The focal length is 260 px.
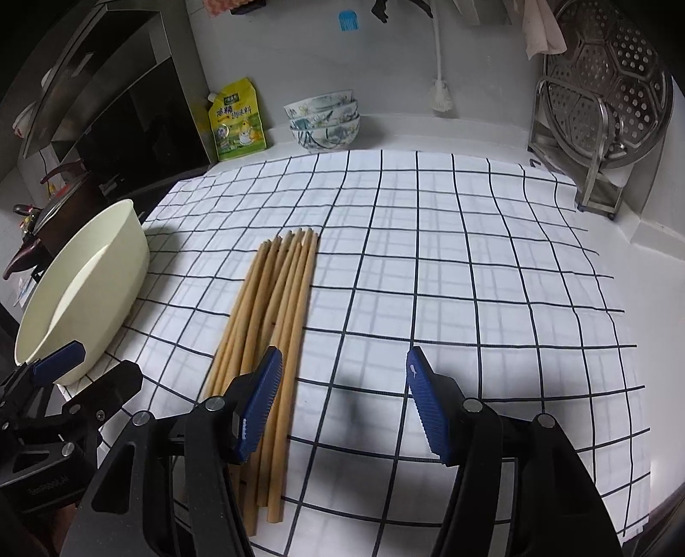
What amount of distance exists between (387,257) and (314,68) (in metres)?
0.419

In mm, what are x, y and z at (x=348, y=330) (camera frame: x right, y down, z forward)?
(3, 27, 181)

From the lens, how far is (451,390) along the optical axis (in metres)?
0.085

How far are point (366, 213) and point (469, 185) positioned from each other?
13.8 cm

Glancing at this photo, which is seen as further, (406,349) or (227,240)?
(227,240)

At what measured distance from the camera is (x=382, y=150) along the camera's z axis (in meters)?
0.311

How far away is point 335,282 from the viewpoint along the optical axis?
0.211 meters

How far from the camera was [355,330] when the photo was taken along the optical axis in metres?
0.180

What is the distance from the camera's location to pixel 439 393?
0.273 feet

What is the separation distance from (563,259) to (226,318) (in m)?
0.313

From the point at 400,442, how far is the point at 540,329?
12.9 centimetres

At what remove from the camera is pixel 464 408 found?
0.241 feet

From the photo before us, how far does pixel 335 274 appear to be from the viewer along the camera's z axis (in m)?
0.217

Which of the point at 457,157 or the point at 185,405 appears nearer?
the point at 185,405

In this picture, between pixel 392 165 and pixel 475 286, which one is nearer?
pixel 475 286

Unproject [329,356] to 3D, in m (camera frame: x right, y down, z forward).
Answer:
(-0.010, 0.043, 0.171)

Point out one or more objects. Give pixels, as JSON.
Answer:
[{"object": "basin", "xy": [107, 278]}]

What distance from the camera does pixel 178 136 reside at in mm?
421
